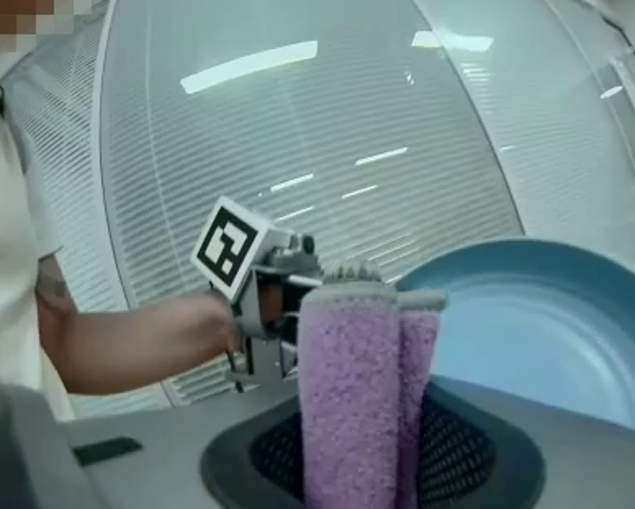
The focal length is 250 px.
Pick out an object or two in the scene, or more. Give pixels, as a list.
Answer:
- cloth (351, 449)

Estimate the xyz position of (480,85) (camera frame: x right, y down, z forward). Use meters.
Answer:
(0.497, -0.565, 0.589)

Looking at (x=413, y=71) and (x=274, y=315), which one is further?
(x=413, y=71)

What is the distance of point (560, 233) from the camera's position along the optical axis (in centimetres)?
56.2

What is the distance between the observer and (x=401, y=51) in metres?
0.608

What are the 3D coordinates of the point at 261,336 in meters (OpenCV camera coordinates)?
(-0.050, 0.069, 0.209)

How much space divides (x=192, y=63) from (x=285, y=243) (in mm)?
767

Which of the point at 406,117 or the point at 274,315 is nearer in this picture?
the point at 274,315

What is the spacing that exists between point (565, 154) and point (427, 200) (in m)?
0.652

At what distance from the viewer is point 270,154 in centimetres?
59.9

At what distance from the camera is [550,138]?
0.580 metres

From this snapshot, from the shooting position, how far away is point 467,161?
59.1 centimetres

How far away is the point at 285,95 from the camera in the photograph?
60.7 cm

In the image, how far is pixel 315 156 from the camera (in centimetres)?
59.8

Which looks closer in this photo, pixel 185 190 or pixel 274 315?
pixel 274 315

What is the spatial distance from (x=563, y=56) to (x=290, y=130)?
1.376 meters

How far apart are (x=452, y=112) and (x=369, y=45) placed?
0.335 metres

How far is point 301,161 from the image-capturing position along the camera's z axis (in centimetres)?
59.7
